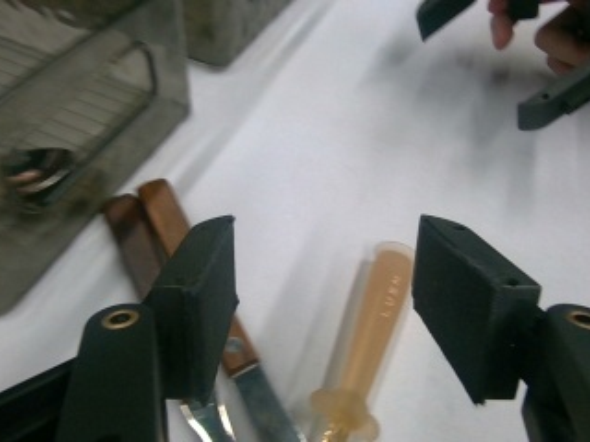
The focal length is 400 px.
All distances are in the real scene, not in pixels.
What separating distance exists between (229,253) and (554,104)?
18.4 centimetres

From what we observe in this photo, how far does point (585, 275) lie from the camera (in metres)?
0.203

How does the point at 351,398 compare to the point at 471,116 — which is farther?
the point at 471,116

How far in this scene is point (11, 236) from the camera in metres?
0.143

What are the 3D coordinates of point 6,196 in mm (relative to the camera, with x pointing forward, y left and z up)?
(134, 98, 8)

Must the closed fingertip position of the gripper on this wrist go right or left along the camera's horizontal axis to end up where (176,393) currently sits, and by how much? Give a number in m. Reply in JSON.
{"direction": "left", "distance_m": 0.030}

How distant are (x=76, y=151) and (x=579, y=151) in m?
0.292

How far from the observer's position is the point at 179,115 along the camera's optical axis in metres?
0.224

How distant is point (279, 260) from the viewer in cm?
18.7

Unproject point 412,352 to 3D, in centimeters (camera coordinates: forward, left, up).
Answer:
(16.9, -4.9, -5.6)

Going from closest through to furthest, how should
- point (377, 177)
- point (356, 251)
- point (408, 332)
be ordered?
point (408, 332), point (356, 251), point (377, 177)

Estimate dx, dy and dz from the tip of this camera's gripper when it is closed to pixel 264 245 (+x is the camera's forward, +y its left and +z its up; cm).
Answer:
(7.7, 2.3, -0.4)

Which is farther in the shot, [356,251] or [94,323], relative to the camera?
[356,251]

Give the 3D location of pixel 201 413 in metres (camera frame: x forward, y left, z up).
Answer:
(0.142, 0.033, -0.069)

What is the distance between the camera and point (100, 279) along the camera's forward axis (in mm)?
170

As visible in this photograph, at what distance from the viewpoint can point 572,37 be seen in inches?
8.87

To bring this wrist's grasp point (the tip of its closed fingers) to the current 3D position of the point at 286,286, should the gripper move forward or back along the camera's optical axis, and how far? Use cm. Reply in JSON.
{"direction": "forward", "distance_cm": 6.6}

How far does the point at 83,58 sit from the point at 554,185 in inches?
9.95

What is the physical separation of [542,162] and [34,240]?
0.277 meters

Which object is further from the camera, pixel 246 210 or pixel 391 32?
pixel 391 32

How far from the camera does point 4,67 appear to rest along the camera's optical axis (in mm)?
241

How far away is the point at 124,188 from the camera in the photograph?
199 millimetres

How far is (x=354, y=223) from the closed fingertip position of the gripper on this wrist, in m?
0.094

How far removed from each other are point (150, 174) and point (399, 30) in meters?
0.237

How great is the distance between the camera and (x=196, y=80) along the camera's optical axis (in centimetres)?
25.6

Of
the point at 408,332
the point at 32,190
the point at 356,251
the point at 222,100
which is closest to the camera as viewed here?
the point at 32,190

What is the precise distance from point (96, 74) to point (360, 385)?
155 millimetres
